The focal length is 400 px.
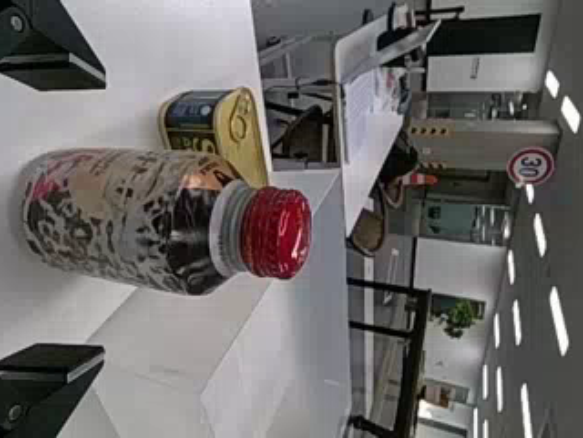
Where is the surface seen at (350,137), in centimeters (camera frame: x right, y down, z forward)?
(17.5, -24.1, 116.9)

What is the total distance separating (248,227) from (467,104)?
9874mm

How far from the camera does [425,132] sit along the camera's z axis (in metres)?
7.728

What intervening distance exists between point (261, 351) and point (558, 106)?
333.34 inches

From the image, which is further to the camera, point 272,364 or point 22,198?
point 272,364

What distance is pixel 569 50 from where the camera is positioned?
6.741 meters

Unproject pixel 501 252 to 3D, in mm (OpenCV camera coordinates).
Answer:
(5025, 806, 9427)

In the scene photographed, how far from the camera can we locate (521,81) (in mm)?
8142

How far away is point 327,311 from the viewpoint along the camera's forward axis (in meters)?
0.494

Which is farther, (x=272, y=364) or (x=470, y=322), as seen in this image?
(x=470, y=322)

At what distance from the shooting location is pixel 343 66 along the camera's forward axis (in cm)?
108.5

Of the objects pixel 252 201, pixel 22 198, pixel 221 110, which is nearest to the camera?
pixel 252 201

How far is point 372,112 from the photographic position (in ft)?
4.579

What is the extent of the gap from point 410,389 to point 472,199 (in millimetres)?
9105

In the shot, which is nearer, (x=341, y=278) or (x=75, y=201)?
(x=75, y=201)

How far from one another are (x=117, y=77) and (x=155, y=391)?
178 mm

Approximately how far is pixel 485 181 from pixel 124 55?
10.473 metres

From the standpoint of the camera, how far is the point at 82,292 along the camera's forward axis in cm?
22.1

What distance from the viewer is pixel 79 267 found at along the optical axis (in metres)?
0.181

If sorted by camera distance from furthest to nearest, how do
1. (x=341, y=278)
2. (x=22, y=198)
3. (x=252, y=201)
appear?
(x=341, y=278) → (x=22, y=198) → (x=252, y=201)

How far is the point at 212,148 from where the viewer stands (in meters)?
0.261

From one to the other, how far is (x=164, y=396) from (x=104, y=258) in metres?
0.083

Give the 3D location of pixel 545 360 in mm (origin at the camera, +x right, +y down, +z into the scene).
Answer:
(3951, 2201, 6122)
